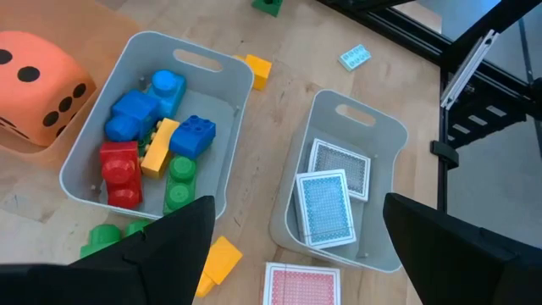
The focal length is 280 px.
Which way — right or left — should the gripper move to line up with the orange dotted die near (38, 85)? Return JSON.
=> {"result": "left"}
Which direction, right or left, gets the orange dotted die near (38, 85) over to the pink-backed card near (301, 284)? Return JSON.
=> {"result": "right"}
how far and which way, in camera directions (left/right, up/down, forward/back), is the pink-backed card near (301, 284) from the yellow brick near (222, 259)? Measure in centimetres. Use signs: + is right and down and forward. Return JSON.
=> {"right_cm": 8.3, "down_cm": 3.7, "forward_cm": 2.7}
